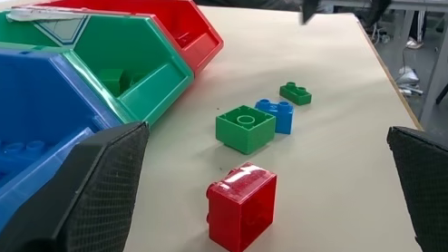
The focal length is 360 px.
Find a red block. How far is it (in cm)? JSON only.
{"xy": [240, 207], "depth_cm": 16.7}
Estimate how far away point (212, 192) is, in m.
0.17
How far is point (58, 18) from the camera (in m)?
0.32
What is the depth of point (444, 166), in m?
0.08
